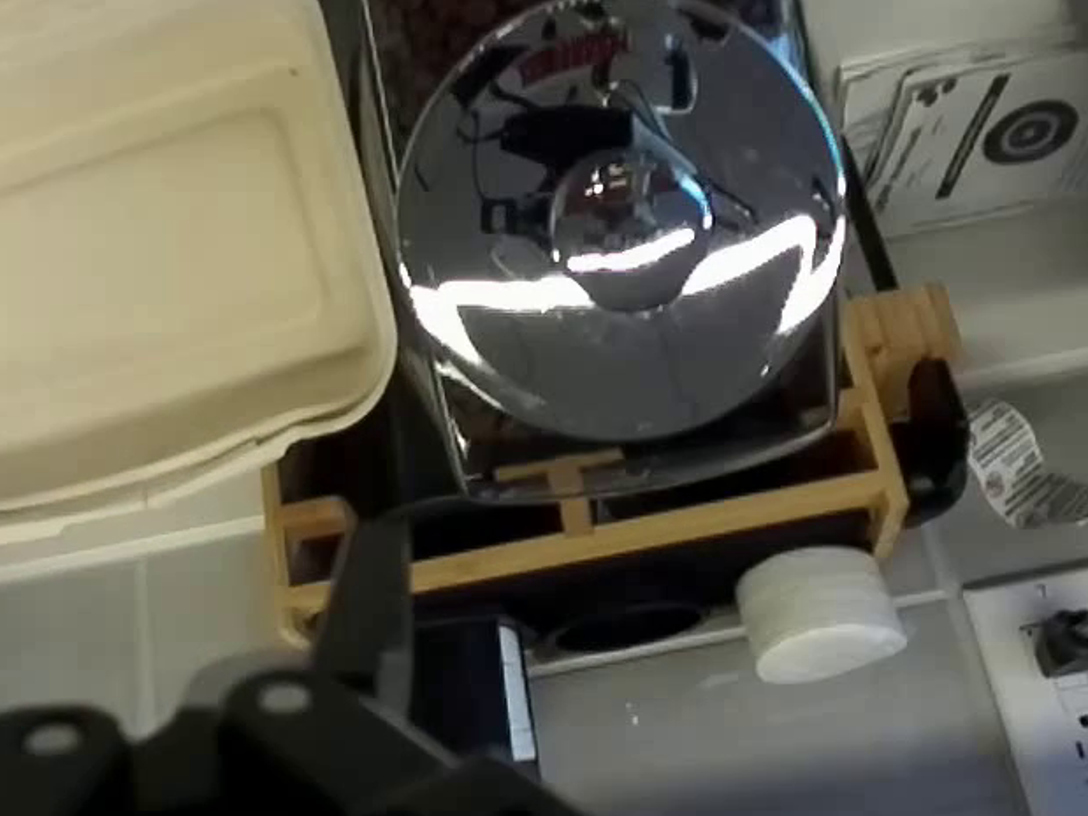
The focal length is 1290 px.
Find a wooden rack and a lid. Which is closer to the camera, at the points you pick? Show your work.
Wooden rack: pixel (605, 546), depth ≈ 50.9 cm
Lid: pixel (621, 222), depth ≈ 35.8 cm
Compare the depths: 35.8 < 50.9
Answer: lid
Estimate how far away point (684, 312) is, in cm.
36.1
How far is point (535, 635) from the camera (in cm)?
56.7
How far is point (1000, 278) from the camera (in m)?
0.661
